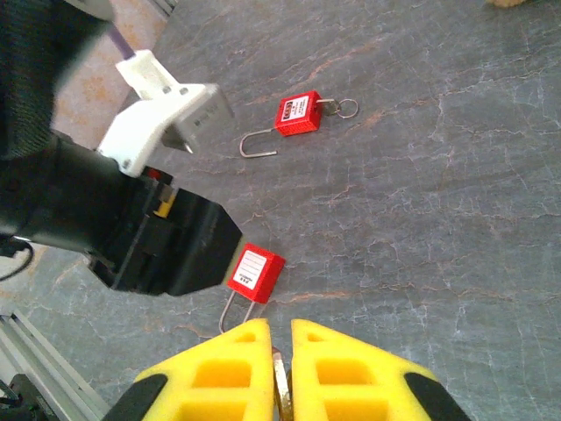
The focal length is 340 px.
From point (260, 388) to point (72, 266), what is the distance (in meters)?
0.570

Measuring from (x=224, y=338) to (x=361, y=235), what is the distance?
0.223 metres

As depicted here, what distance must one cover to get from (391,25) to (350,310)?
0.983 feet

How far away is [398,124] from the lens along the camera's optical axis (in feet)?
1.019

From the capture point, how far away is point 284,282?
0.309 m

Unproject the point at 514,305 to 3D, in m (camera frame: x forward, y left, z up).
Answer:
(0.212, -0.144, -0.061)

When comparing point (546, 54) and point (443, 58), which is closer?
point (546, 54)

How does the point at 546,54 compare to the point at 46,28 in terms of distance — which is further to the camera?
the point at 546,54

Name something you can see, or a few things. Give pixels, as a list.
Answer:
- small ring (349, 106)
- key (279, 379)

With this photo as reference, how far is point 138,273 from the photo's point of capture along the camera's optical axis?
0.176m

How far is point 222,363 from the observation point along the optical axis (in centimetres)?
7.1

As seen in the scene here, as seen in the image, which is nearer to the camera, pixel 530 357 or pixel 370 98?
pixel 530 357

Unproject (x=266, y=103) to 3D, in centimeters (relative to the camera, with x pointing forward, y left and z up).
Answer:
(42.6, 2.2, 12.9)

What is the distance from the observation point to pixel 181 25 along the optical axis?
0.669 m

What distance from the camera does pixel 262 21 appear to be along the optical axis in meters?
0.512

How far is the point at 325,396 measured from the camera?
58 millimetres

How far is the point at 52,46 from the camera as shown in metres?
0.116

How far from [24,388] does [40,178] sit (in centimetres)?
43.3
